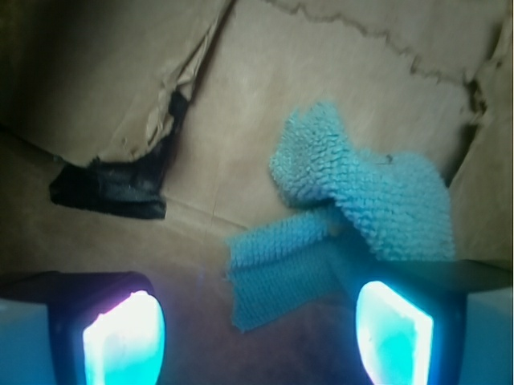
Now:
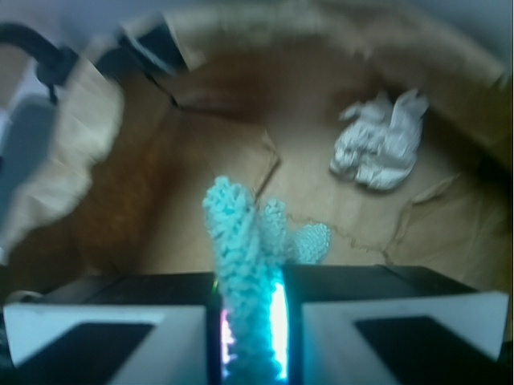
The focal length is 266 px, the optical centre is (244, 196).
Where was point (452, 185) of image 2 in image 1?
out of view
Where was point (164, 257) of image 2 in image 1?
[65, 89]
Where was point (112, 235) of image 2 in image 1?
out of view
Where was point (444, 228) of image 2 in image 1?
out of view
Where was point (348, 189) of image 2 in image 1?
out of view
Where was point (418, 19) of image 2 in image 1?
out of view
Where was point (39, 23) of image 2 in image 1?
out of view
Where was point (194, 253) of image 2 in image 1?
[117, 76]
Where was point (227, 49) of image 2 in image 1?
out of view
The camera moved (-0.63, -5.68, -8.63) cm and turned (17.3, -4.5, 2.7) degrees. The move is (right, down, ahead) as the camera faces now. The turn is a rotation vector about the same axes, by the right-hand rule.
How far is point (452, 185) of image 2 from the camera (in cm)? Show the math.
In image 1: out of view, so can't triangulate
Estimated depth ≈ 16.8 cm
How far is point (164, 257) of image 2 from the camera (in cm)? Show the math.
In image 1: (65, 89)
Lens distortion: too large to triangulate
Estimated depth ≈ 21.0 cm
